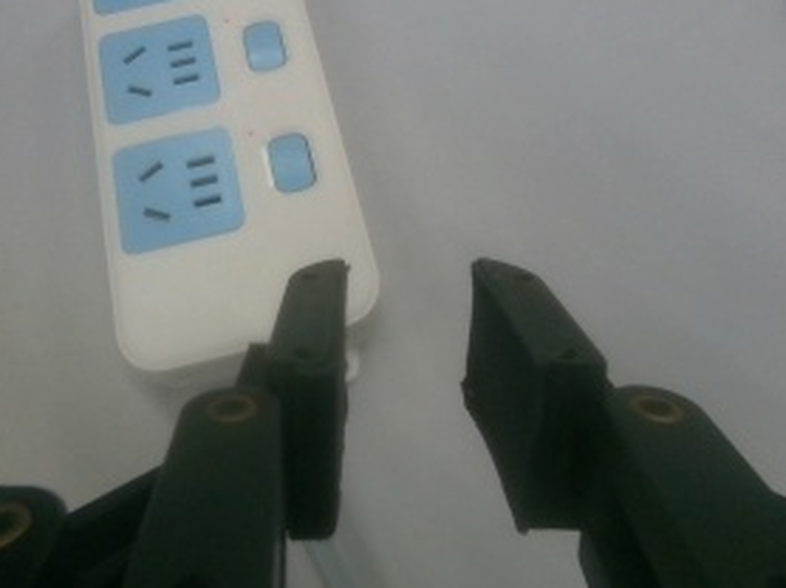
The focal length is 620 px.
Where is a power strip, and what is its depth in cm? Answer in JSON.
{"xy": [224, 176], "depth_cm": 17.3}
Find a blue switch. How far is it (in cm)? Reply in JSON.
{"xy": [292, 162], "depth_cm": 17.4}
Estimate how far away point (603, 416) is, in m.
0.071
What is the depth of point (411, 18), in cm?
22.6
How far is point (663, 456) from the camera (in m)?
0.062
